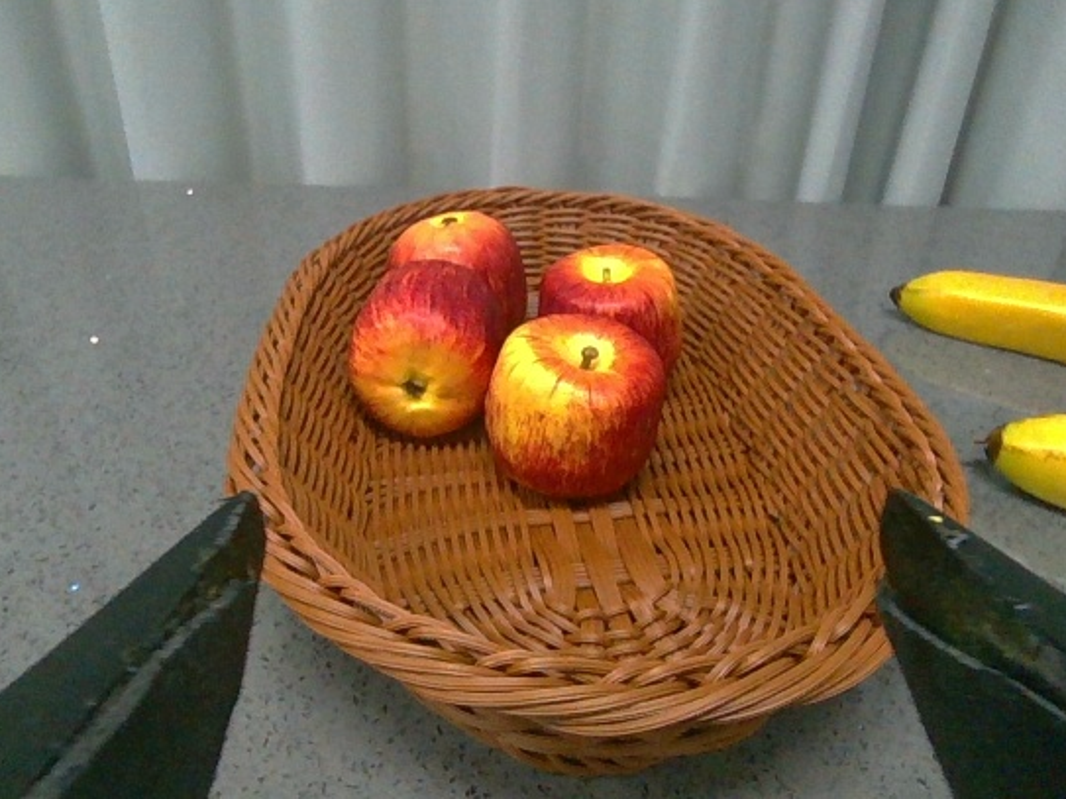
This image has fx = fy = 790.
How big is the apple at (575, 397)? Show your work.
Physical size ≈ 7.2 cm
Edges: (551, 496), (596, 317)
Size in pixels = √((596 − 551)² + (496 − 317)²) = 185 px
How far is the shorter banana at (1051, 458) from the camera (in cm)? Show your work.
Physical size ≈ 3.7 cm
Edges: (1051, 415), (1051, 503)
Size in pixels = 503 − 415 = 88 px
Depth = focal length × physical size ÷ size in pixels = 790 × 3.7 ÷ 88 = 33.2 cm
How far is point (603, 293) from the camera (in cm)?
33.7
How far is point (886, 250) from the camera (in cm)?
57.6
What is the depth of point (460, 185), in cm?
70.1
